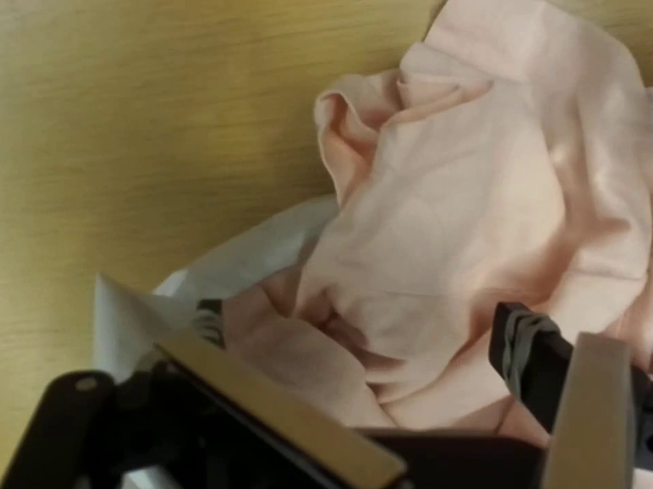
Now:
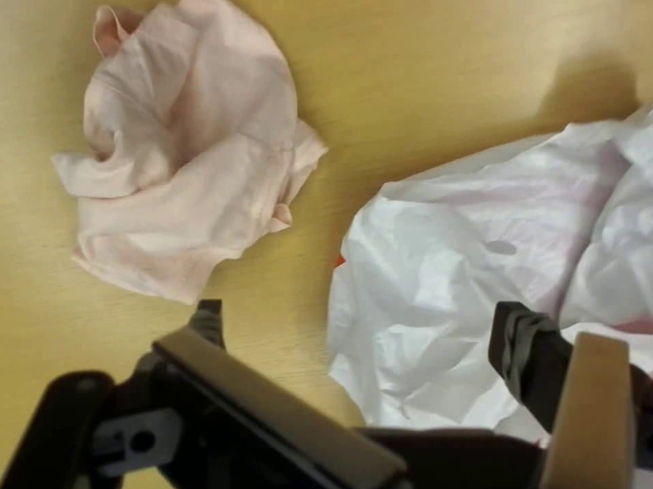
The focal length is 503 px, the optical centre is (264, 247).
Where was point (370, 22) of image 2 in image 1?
out of view
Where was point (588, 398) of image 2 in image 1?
on the gripper
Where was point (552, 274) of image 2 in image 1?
hidden
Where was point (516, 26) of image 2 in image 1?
out of view
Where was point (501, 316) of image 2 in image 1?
on the gripper
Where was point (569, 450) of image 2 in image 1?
on the gripper
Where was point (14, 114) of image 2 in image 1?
out of view
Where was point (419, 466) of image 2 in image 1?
on the gripper
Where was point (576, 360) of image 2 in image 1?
on the gripper
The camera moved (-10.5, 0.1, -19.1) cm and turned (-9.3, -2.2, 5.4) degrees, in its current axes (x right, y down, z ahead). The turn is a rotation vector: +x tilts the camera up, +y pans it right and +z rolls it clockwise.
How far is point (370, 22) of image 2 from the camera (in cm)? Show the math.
Same point in image 1: out of view, so can't triangulate
Estimated depth ≈ 36.7 cm
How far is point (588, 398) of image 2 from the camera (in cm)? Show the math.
Same point in image 1: it moves with the camera, so can't triangulate
Estimated depth ≈ 9.8 cm
